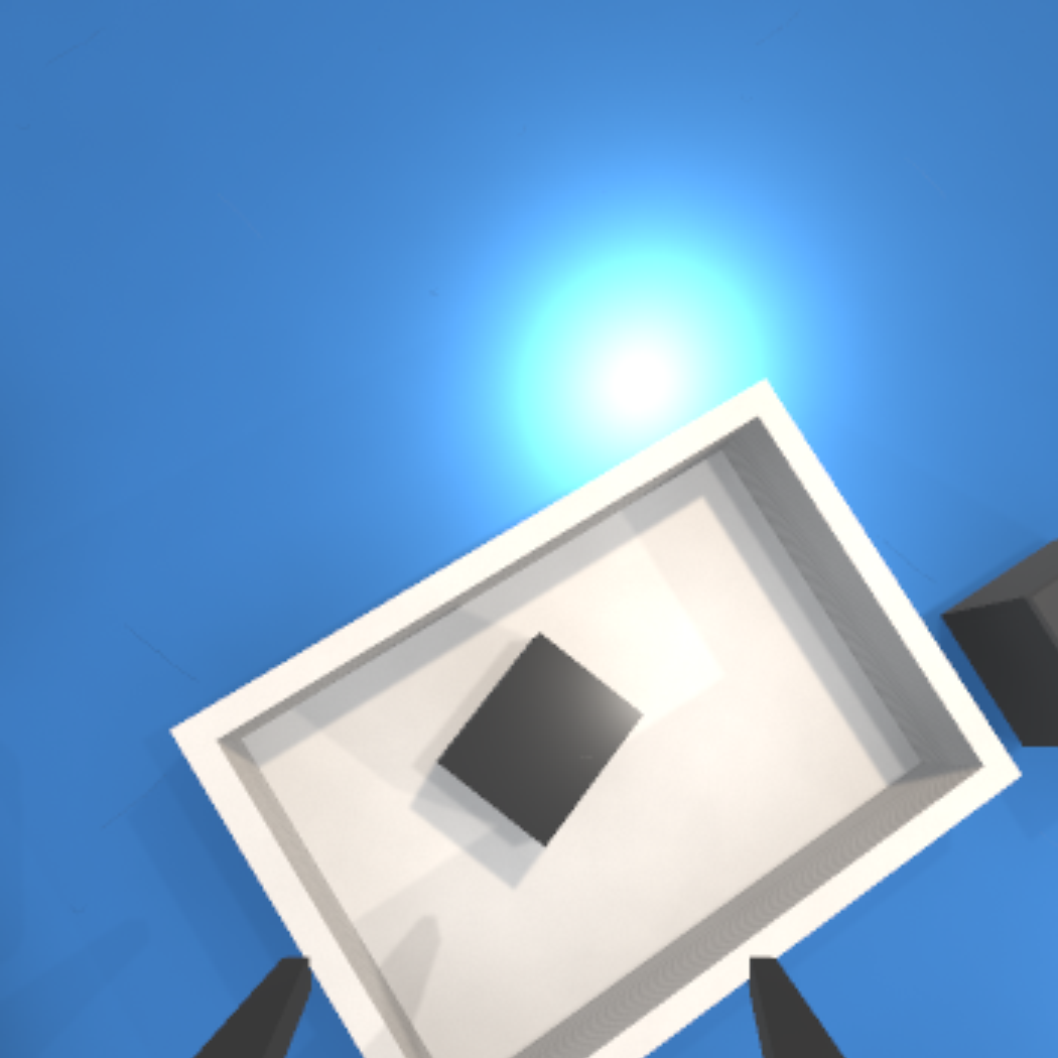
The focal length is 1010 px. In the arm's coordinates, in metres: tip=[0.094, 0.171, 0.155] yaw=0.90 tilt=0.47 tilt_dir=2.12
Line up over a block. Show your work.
Block: pixel (539, 739)
Going straight down, the gripper lands at: (479, 857)
Gap right in the image ≈ 0.014 m
Gap up in the image ≈ 0.031 m
Image right, in the arm's axes = (cos(yaw), sin(yaw)) = (cos(0.90), sin(0.90)) = (0.622, 0.783)
Image up, in the arm's axes = (-sin(yaw), cos(yaw)) = (-0.783, 0.622)
Move = gap right · image right + gap up · image up = 0.014 · (0.622, 0.783) + 0.031 · (-0.783, 0.622) = (-0.016, 0.030) m
Target = tip + move = (0.094, 0.171) + (-0.016, 0.030) = (0.078, 0.201) m
Distance to move = √((-0.016)² + 0.030²) = 0.034 m
Lined up to begin with (within 0.02 m)? 0.034 ≥ 0.02, so no
